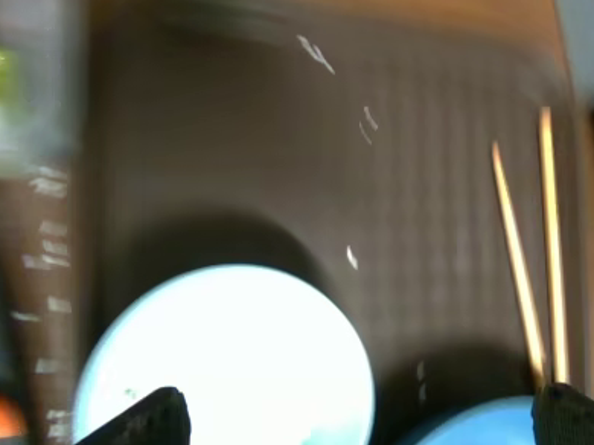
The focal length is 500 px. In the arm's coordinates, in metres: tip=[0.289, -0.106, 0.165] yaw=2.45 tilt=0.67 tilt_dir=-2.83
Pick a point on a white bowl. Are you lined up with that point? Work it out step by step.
White bowl: at (232, 334)
Where the gripper would land, going straight down: (234, 332)
Error right in the image ≈ 0.000 m
Error up in the image ≈ -0.001 m
Image right, in the arm's axes = (cos(yaw), sin(yaw)) = (cos(2.45), sin(2.45)) = (-0.770, 0.638)
Image up, in the arm's axes = (-sin(yaw), cos(yaw)) = (-0.638, -0.770)
Move = error right × image right + error up × image up = 0.000 × (-0.770, 0.638) + (-0.001) × (-0.638, -0.770) = (0.001, 0.001) m
Goal = tip + move = (0.289, -0.106) + (0.001, 0.001) = (0.290, -0.105) m
Length of the move = √(0.001² + 0.001²) = 0.001 m
Lined up (within 0.02 m)? 0.001 < 0.02, so yes
